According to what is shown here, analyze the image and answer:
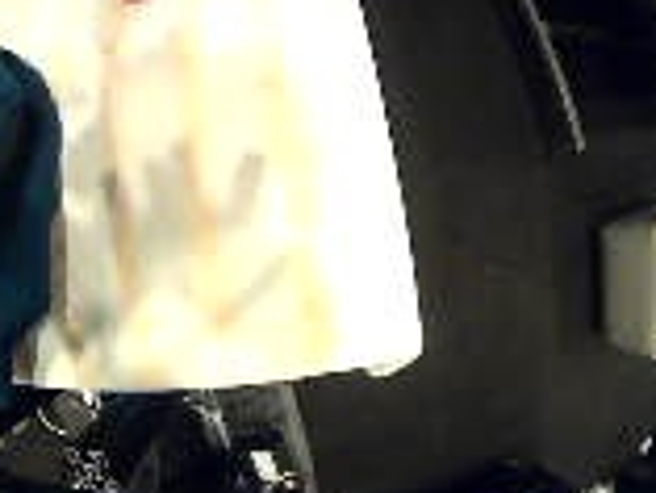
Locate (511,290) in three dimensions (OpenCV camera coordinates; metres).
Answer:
(0.593, 0.155, 0.933)

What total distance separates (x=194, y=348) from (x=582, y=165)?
1334mm

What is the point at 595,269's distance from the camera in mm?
964

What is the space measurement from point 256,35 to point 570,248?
47.06 inches

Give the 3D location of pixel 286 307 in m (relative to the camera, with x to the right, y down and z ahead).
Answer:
(-0.029, 0.043, 0.218)

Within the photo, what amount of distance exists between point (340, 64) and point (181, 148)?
0.136 metres

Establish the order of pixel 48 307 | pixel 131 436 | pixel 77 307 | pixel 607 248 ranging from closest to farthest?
1. pixel 48 307
2. pixel 77 307
3. pixel 131 436
4. pixel 607 248

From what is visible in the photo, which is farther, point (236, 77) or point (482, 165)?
point (482, 165)

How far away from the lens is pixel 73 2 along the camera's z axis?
0.616ft

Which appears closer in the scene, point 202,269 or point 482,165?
point 202,269

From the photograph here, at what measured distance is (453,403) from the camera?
93.7 cm

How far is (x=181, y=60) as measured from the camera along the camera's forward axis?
0.203 meters

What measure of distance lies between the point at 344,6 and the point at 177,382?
32.7 cm

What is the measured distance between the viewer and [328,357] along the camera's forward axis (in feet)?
0.730

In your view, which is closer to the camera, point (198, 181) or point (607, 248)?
point (198, 181)

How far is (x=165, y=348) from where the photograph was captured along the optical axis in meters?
0.211

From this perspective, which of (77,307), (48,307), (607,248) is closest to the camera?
(48,307)

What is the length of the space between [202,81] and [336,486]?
3.901ft

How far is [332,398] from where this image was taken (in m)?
0.903

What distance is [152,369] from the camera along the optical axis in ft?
0.691

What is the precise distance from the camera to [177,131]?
8.09 inches

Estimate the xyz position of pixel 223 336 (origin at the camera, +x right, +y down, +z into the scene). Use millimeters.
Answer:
(-74, 65, 215)

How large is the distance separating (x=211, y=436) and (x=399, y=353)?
0.479 metres
